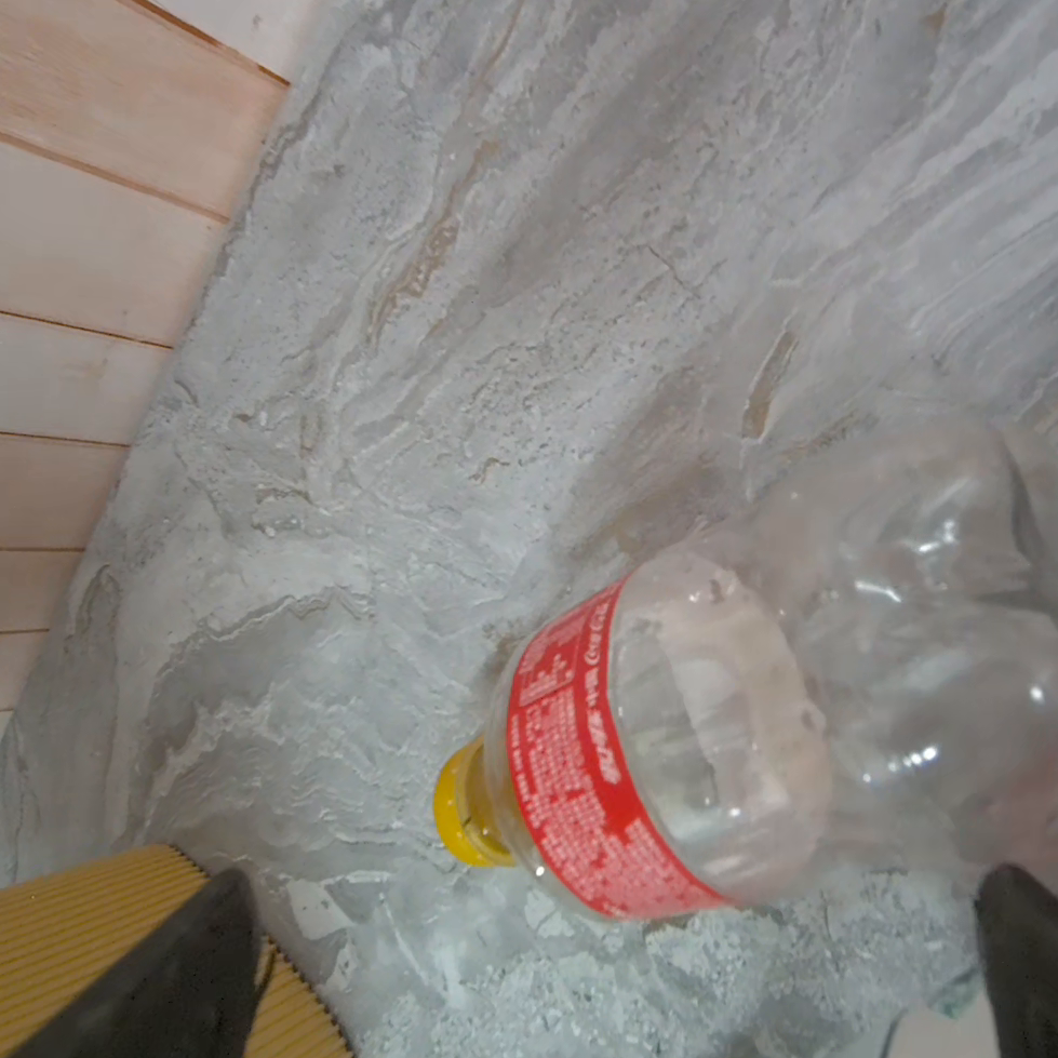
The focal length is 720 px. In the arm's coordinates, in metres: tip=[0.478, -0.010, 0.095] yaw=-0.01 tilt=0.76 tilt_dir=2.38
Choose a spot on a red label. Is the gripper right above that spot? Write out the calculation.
Red label: pixel (597, 839)
Spot straight below the gripper: (727, 837)
Error right in the image ≈ -0.025 m
Error up in the image ≈ -0.006 m
Image right, in the arm's axes = (cos(yaw), sin(yaw)) = (cos(-0.01), sin(-0.01)) = (1.000, -0.010)
Image up, in the arm's axes = (-sin(yaw), cos(yaw)) = (0.010, 1.000)
Move = error right × image right + error up × image up = -0.025 × (1.000, -0.010) + (-0.006) × (0.010, 1.000) = (-0.025, -0.006) m
New position = tip + move = (0.478, -0.010) + (-0.025, -0.006) = (0.453, -0.016) m
Distance to move = √((-0.025)² + (-0.006)²) = 0.026 m
Lined up (within 0.02 m)? 0.026 ≥ 0.02, so no
